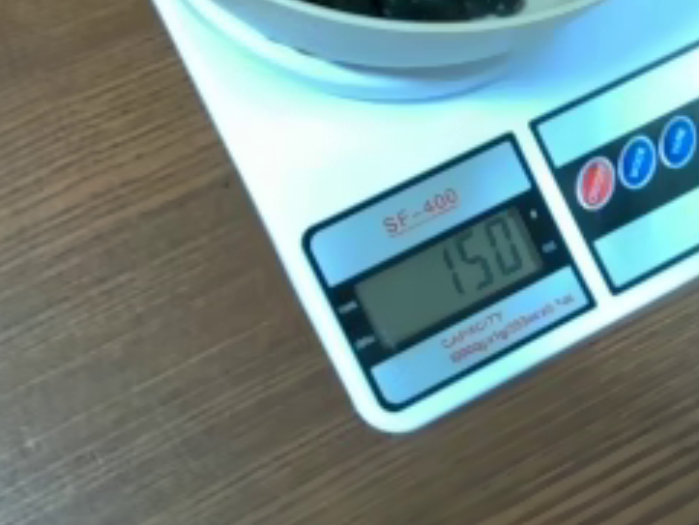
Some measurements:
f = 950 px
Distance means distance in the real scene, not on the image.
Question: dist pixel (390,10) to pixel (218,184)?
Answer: 79 millimetres

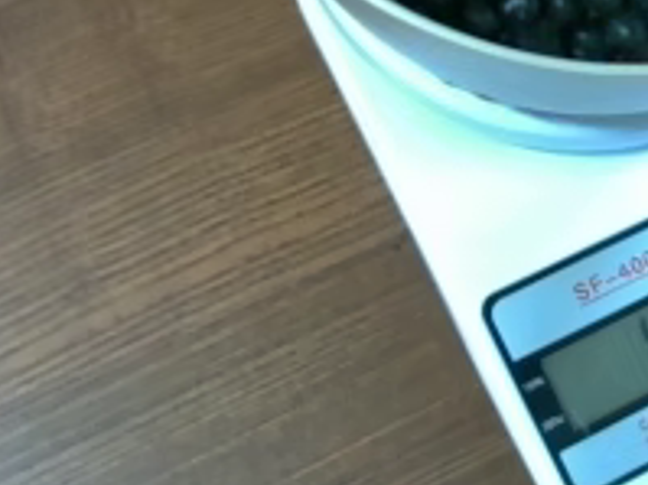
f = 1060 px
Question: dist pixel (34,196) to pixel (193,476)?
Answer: 84 millimetres

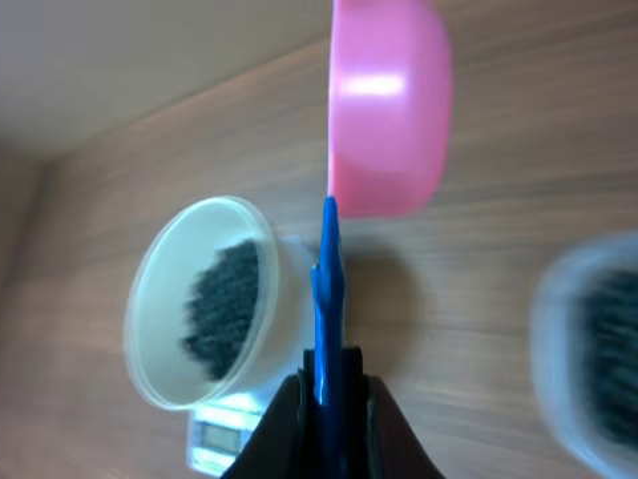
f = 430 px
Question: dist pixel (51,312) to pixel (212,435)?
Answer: 488 millimetres

